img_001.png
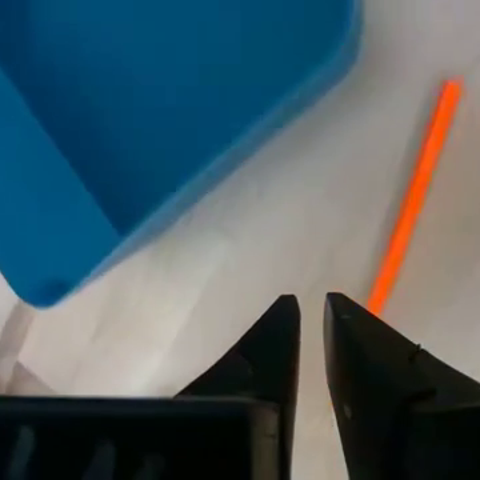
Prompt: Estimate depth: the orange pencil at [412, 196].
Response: ~7.3 inches.

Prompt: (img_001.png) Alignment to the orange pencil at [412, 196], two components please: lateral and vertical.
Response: Right 2.1 inches, up 0.4 inches.

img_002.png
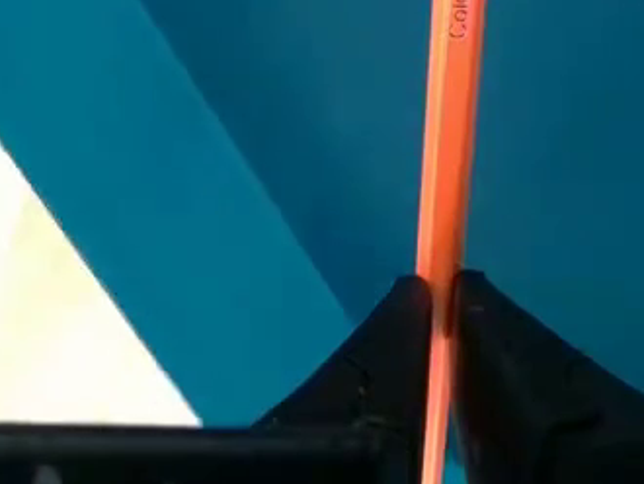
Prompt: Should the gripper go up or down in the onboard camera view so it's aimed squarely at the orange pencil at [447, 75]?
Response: Up.

